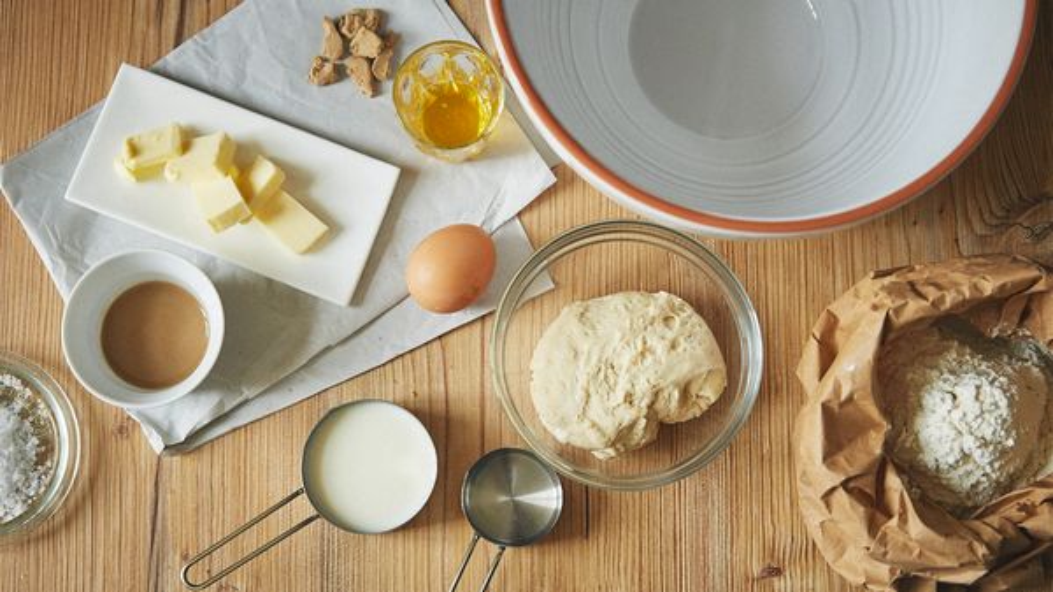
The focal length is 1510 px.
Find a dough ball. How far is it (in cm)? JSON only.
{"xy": [623, 371], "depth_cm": 92.9}
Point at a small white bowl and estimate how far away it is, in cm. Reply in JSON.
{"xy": [102, 299], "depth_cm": 95.3}
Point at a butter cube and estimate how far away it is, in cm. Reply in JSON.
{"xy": [292, 223], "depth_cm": 95.7}
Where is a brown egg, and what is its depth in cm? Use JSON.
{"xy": [451, 267], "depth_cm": 92.4}
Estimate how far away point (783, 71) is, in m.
0.93
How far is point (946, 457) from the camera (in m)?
0.89
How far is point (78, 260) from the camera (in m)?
0.97
